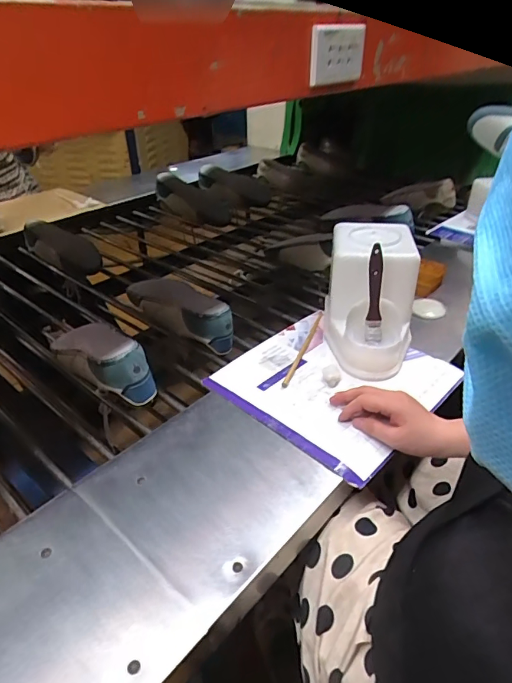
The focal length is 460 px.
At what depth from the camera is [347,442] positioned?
0.60m

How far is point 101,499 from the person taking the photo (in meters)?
0.52

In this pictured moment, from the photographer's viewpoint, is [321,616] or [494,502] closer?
[494,502]

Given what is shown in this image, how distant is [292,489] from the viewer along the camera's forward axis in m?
0.54

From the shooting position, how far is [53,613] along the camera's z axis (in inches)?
16.87

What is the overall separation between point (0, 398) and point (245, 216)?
0.97 m

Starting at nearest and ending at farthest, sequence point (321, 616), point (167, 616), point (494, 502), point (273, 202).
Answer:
point (494, 502) → point (167, 616) → point (321, 616) → point (273, 202)

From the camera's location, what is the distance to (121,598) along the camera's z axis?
17.33 inches

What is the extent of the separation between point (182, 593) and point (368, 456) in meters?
0.28

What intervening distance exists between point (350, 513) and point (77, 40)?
0.64 m

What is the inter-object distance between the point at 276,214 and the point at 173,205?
1.445 feet

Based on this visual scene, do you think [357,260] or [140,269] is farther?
[140,269]

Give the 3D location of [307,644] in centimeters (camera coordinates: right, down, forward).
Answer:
(5.4, 32.3, 48.8)

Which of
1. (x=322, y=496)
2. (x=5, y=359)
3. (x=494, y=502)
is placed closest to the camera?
(x=494, y=502)

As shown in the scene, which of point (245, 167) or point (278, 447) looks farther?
point (245, 167)

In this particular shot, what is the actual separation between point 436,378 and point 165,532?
45.8 cm

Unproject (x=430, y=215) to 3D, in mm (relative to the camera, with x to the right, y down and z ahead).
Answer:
(562, -405, 1472)

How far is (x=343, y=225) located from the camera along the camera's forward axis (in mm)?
816

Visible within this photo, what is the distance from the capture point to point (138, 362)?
0.67 meters

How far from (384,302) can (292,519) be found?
355 millimetres

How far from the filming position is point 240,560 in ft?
1.54

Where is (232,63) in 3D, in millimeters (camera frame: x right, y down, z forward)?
(-27, -325, 536)

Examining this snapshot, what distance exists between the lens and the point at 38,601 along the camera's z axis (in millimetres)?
438
